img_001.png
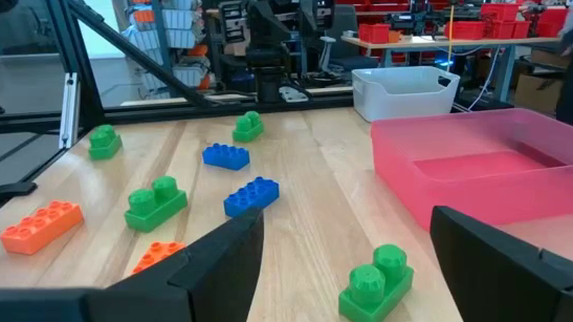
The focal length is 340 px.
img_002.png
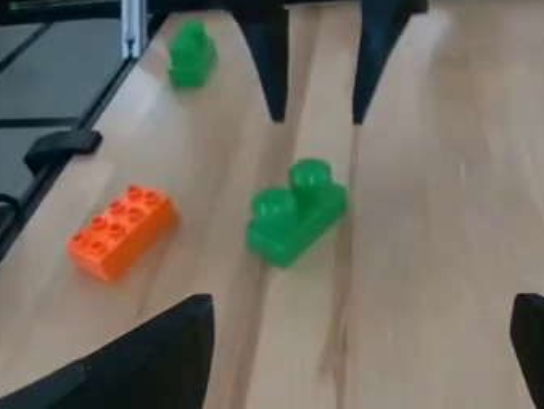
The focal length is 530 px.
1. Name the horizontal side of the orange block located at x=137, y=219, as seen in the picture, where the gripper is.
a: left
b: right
b: right
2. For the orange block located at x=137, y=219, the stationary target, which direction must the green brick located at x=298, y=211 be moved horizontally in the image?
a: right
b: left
b: left
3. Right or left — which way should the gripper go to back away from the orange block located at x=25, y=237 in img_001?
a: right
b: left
a: right
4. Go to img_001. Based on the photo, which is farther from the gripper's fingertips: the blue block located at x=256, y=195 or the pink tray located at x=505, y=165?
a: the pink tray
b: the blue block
a: the pink tray
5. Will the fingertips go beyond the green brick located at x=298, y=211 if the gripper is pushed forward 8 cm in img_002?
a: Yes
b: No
b: No
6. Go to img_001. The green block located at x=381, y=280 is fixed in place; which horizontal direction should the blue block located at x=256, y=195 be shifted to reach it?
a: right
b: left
a: right
